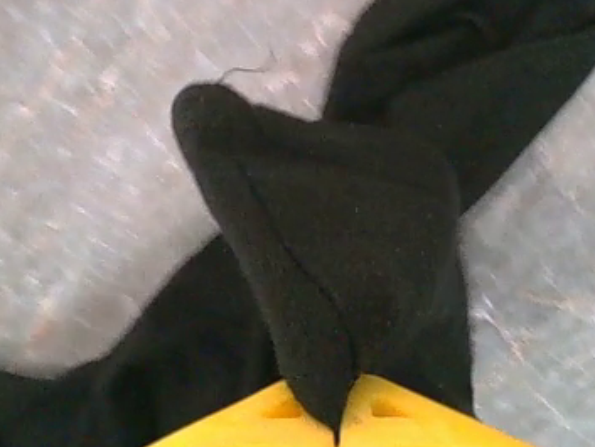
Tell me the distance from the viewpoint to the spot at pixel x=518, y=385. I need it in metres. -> Looks like 0.293 m.
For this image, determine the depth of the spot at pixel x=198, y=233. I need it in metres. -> Estimated at 0.366 m.
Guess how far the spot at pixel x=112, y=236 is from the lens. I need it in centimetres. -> Depth: 39.4 cm.
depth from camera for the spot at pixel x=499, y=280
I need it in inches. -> I'd estimate 11.5 in.
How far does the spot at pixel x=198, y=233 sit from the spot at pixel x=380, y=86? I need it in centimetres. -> 13.3 cm
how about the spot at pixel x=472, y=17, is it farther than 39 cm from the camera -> No
